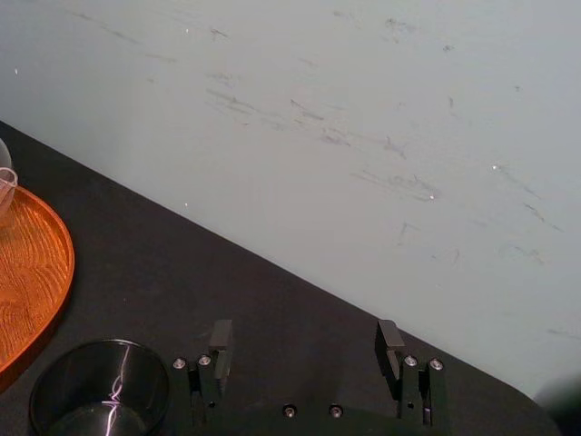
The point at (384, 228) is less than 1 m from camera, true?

yes

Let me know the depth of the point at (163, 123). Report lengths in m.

0.426 m

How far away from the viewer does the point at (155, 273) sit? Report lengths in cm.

35.5 cm

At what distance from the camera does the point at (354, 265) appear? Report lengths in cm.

41.2 cm

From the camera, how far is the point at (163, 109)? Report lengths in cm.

41.9 cm

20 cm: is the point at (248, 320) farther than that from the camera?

yes

